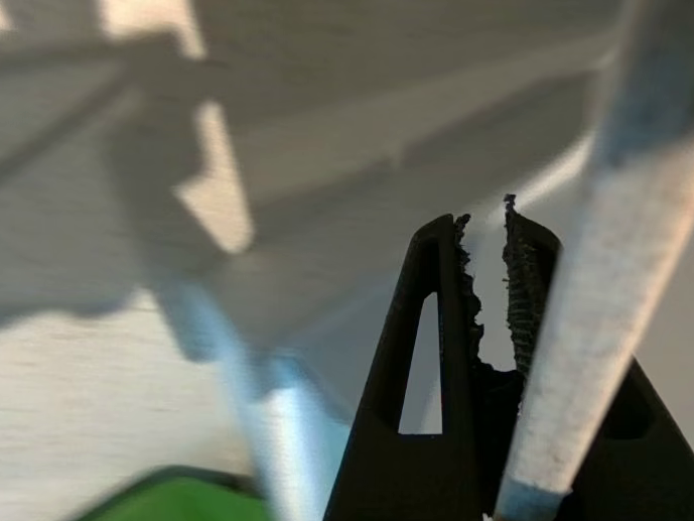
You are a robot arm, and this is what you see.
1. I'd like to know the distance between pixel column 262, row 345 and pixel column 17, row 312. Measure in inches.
My estimate is 3.6in.
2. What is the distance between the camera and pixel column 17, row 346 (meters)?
Approximately 0.226m.
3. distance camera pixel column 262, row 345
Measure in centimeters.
It's 27.2cm away.
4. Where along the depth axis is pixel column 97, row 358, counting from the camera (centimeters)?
25.4cm from the camera.
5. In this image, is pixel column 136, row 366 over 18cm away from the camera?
Yes.
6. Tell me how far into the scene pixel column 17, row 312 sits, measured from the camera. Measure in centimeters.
I'd estimate 21.6cm.
